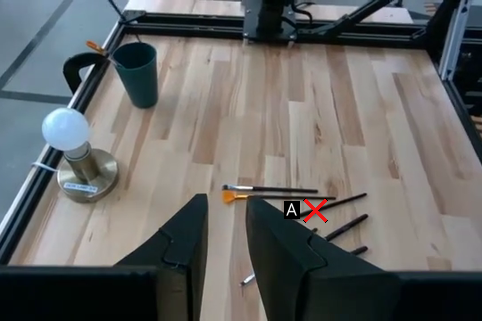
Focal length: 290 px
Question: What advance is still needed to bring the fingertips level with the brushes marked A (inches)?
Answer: 11.6

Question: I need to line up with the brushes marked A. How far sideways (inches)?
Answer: 6.5 right

